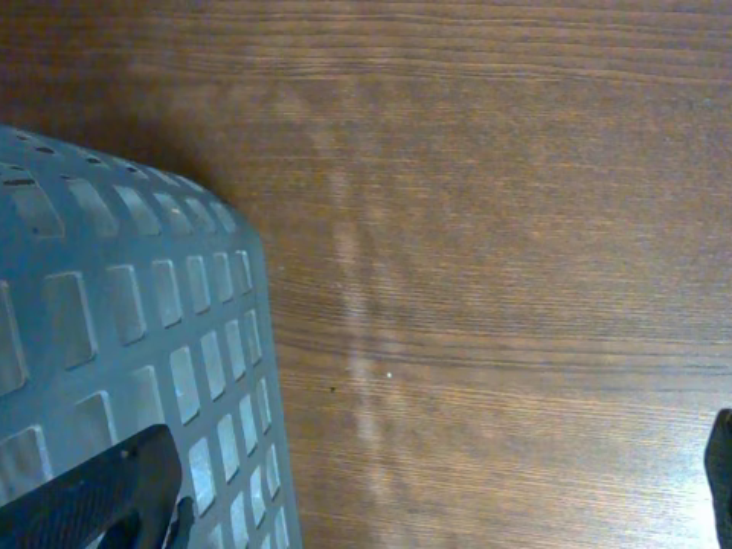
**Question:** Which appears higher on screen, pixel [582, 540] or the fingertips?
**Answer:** the fingertips

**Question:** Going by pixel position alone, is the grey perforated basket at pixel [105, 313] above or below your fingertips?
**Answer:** above

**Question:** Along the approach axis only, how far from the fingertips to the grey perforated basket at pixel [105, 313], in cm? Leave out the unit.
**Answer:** 6.0

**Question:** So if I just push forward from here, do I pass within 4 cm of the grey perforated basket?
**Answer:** nope

